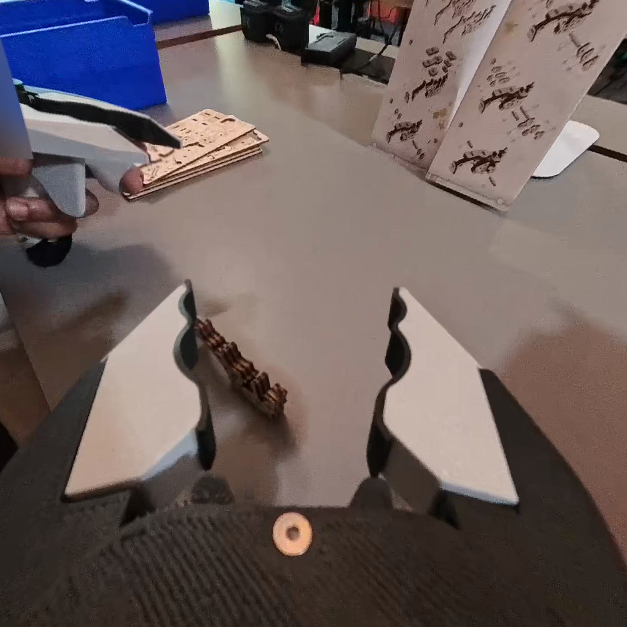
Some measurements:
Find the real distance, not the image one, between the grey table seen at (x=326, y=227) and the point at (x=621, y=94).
315.2 cm.
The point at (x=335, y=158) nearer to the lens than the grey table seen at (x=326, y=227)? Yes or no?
No.
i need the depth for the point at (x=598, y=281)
26.9 cm.
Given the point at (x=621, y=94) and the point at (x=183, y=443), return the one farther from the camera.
The point at (x=621, y=94).
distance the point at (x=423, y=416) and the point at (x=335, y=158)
36.8 cm.
